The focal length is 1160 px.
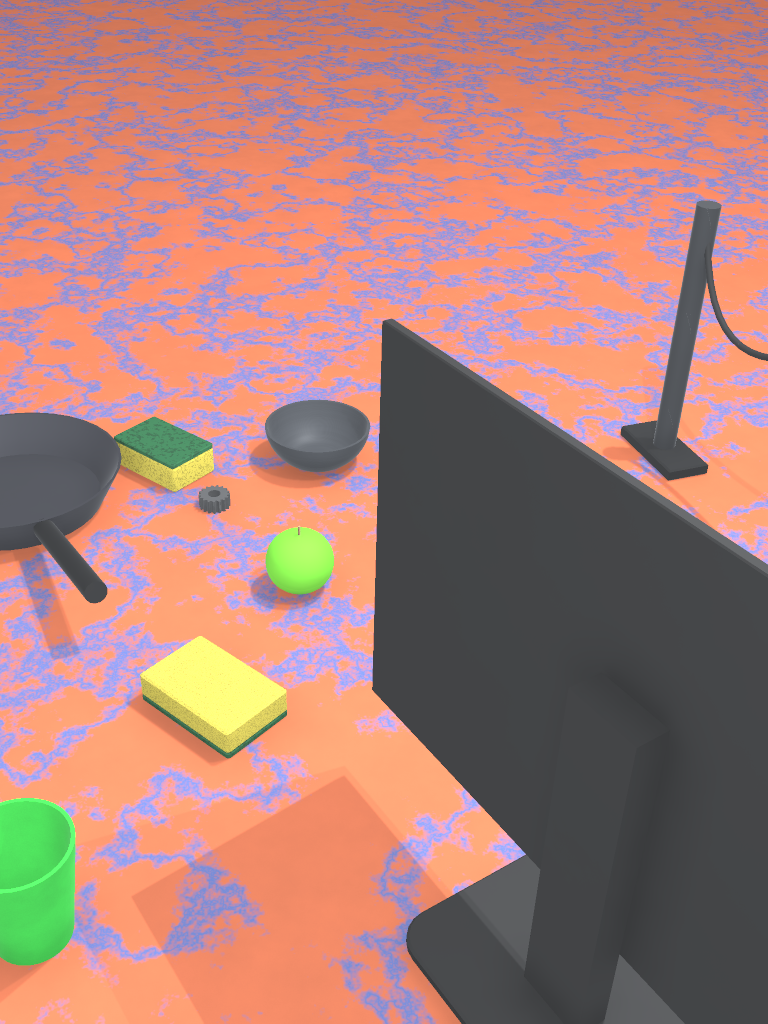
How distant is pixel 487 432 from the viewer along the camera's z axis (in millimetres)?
698

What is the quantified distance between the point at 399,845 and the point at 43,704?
34.9 cm

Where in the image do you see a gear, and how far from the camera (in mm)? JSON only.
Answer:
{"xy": [214, 499], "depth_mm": 1284}

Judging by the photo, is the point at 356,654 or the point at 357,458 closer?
the point at 356,654

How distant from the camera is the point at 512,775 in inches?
31.26

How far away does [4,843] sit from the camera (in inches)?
32.62

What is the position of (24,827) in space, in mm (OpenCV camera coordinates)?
(-256, 225, 829)

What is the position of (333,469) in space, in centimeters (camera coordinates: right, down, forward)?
(-5.9, -4.9, 135.1)

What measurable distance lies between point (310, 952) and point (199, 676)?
27.9 centimetres

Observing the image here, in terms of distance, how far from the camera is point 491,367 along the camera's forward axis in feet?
5.250

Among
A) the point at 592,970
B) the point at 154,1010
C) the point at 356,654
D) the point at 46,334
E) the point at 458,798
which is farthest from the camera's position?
the point at 46,334

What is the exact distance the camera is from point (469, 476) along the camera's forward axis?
72.9cm

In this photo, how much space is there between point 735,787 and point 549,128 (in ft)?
7.232

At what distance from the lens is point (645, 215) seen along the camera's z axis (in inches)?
83.46

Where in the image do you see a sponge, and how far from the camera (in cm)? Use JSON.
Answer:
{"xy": [214, 696], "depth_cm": 100.3}

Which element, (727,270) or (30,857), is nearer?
(30,857)

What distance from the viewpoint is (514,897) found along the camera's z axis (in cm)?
86.4

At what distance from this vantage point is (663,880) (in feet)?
2.237

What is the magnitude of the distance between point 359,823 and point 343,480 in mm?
509
